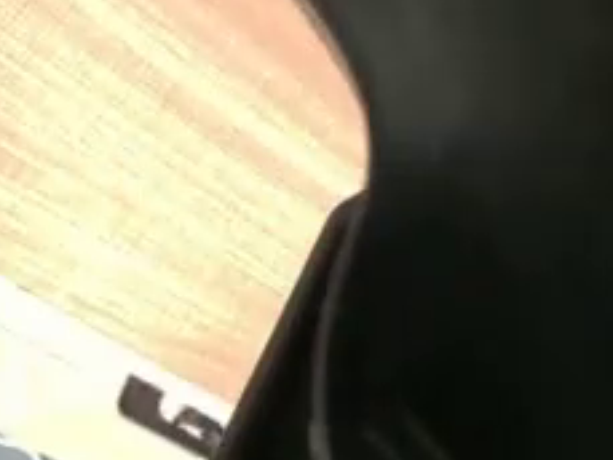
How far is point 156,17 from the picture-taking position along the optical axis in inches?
16.14

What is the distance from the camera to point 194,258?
40.0cm

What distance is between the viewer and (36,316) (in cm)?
35.7

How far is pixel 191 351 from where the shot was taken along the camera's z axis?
381mm

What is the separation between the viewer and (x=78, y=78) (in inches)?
15.48

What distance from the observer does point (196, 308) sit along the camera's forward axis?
1.284ft

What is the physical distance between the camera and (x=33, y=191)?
0.374 metres
